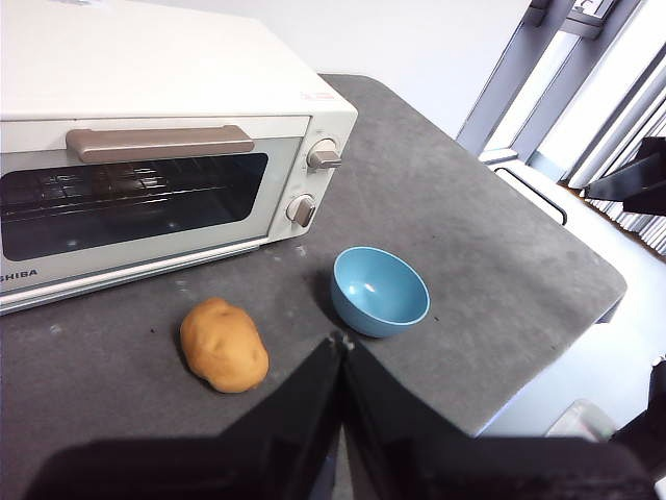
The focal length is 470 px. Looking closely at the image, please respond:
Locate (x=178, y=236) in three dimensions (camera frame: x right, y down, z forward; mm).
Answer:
(-160, -13, 468)

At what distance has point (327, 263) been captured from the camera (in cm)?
62.0

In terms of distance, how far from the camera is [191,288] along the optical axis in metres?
0.507

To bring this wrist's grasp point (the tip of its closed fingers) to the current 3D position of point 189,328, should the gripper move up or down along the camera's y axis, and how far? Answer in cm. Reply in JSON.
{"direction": "down", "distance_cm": 3.9}

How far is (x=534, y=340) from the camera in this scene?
663mm

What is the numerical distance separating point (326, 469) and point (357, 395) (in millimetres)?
21

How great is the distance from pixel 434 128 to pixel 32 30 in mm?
886

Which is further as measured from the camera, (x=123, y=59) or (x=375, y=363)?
(x=123, y=59)

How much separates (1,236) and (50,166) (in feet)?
0.226

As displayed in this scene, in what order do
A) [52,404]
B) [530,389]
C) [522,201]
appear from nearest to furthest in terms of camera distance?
[52,404] < [530,389] < [522,201]

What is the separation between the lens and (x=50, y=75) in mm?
333

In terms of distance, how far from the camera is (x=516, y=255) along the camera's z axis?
0.815m

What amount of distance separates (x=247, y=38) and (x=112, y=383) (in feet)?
1.226

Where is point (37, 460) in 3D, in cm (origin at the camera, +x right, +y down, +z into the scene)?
(-21.8, 15.1, 34.0)

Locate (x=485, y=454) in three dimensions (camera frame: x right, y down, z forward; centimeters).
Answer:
(1.6, 2.3, 5.4)

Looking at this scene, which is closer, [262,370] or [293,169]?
[262,370]

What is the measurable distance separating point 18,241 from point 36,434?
0.145 metres

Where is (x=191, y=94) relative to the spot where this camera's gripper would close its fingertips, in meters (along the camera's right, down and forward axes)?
(-0.122, -0.157, 0.262)

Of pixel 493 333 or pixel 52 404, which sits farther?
pixel 493 333

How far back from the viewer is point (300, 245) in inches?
24.65

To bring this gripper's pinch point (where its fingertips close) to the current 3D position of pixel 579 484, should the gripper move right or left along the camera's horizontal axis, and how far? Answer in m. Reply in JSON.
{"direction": "right", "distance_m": 0.025}

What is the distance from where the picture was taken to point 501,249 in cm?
81.2

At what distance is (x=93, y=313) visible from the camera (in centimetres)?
44.1

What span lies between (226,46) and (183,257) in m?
0.219

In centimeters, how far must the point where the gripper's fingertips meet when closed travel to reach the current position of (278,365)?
36.9

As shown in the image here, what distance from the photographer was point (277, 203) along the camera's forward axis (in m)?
0.525

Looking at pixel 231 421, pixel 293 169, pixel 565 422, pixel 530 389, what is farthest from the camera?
pixel 530 389
